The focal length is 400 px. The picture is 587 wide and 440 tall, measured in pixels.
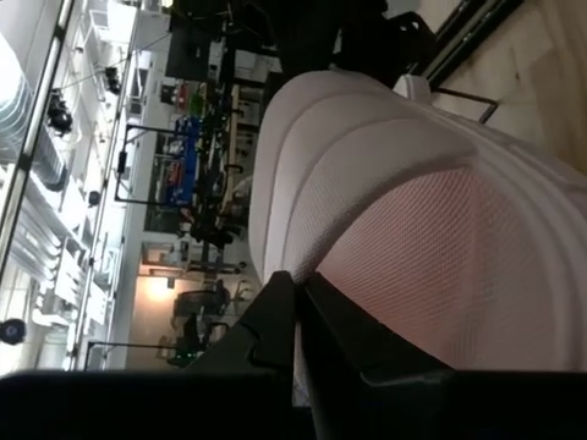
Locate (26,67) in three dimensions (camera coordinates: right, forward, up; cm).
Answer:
(-223.3, 314.2, 127.4)

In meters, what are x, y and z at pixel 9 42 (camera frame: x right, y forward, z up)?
(-2.195, 2.892, 1.375)

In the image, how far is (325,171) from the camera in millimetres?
119

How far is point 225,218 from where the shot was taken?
3.71 m

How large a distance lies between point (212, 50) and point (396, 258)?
176.23 inches

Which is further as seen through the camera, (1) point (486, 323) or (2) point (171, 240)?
(2) point (171, 240)

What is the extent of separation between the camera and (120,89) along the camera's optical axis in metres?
4.67

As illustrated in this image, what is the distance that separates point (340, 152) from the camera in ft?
0.39

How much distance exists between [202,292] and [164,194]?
127.4cm

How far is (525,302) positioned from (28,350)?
473.3cm

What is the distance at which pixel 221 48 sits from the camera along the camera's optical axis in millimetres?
4163

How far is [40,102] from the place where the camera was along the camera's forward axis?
3.06 metres

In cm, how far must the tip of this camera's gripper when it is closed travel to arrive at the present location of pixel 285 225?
2.3

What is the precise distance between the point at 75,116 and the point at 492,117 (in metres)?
4.72

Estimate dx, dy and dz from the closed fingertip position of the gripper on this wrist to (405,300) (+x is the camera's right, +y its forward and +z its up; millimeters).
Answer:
(38, 36, -9)

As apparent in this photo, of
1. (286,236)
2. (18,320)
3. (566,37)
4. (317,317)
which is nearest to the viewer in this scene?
(317,317)

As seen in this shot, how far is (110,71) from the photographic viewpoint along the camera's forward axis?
4.69m

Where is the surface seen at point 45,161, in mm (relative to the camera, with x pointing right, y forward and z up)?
(-2326, 3549, 546)

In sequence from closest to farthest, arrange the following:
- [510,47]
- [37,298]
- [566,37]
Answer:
[566,37] → [510,47] → [37,298]

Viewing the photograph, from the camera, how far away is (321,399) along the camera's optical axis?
0.254 ft

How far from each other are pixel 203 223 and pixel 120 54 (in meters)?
2.52

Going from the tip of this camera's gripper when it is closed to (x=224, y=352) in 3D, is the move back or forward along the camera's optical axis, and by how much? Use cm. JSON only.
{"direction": "back", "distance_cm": 4.7}

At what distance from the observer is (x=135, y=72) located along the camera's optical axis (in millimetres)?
4726

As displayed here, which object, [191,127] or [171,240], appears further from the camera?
[171,240]

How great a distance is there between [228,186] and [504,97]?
10.464ft

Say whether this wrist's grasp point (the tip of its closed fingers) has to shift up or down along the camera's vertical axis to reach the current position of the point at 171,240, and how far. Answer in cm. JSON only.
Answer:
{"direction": "down", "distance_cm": 22.3}

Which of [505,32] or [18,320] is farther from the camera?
[18,320]
